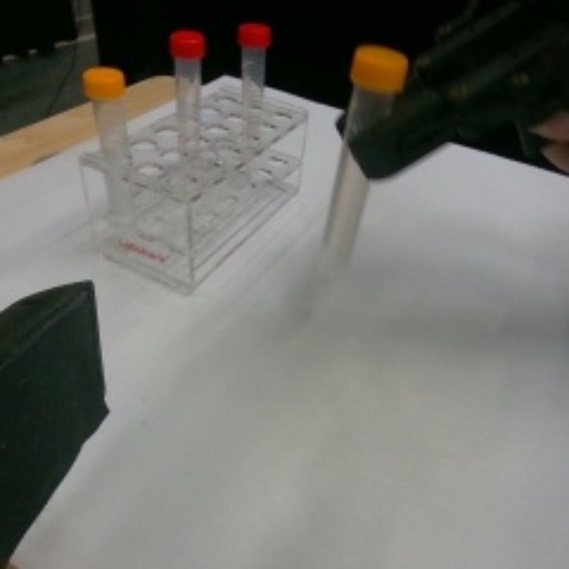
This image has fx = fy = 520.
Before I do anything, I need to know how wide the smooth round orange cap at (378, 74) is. Approx. 2.0 centimetres.
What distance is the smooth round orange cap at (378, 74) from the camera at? Approx. 19.8 centimetres.
